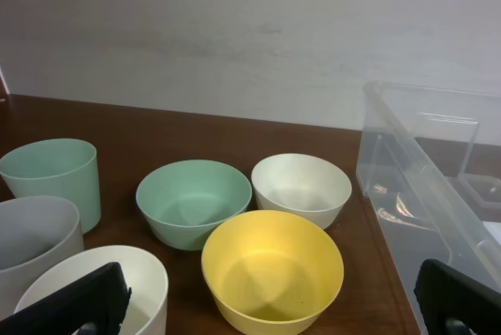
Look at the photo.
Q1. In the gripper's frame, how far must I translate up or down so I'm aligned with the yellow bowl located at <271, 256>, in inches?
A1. down by 5.6 in

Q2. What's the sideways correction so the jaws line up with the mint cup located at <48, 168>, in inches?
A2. left by 9.3 in

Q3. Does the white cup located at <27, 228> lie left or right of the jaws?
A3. left

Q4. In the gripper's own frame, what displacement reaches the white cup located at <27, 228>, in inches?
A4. left by 7.7 in, down by 2.9 in, forward by 4.8 in

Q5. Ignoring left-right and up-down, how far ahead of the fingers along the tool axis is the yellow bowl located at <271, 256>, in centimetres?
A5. 16.7 cm

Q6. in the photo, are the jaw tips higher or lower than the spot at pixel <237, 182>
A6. lower

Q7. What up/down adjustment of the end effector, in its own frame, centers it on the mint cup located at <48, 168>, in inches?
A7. down by 2.5 in

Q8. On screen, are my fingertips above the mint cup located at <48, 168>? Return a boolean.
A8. false

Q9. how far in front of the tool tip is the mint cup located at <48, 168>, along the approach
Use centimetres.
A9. 20.9 cm

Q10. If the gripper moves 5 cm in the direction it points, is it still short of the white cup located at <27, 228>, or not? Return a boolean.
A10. true

